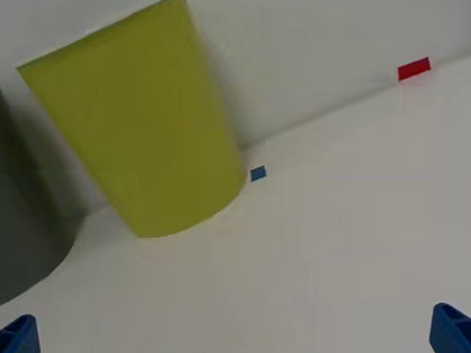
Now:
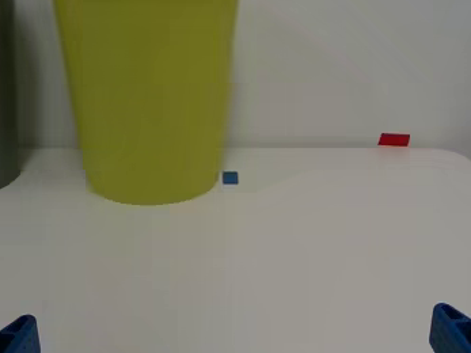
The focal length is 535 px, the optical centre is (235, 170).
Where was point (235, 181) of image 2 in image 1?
[263, 175]
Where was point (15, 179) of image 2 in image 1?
[70, 251]
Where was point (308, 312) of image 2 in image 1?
[344, 279]
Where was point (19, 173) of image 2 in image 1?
[73, 244]
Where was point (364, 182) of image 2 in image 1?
[389, 125]
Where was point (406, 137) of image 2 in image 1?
[425, 61]
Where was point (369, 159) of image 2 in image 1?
[393, 99]
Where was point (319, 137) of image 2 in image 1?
[337, 99]
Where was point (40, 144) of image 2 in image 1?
[88, 211]
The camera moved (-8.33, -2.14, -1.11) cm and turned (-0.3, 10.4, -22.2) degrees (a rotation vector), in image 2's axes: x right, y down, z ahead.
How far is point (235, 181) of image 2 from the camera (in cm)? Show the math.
Match in image 1: (263, 175)
Lens distortion: small
Corrected for the turn = (263, 175) rotated by (0.3, -10.4, 22.2) degrees = (164, 164)
Disparity in x = 164 − 235 = -71 px
Pixels from centre = 164 − 235 = -71 px
Depth = (focal length × move right − pixels from centre × move ahead) ÷ disparity = (535 × (-8.33) − (-71) × (-1.11)) ÷ (-71) = (-4456.55 − 78.81) ÷ (-71) = -4535.36 ÷ (-71) = 63.9 cm
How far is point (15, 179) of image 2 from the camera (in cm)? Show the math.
Match in image 1: (70, 251)
Lens distortion: small
Corrected for the turn = (70, 251) rotated by (0.3, -10.4, 22.2) degrees = (-62, 161)
Disparity in x = -62 − 15 = -77 px
Pixels from centre = -62 − 235 = -297 px
Depth = (focal length × move right − pixels from centre × move ahead) ÷ disparity = (535 × (-8.33) − (-297) × (-1.11)) ÷ (-77) = (-4456.55 − 329.67) ÷ (-77) = -4786.22 ÷ (-77) = 62.2 cm
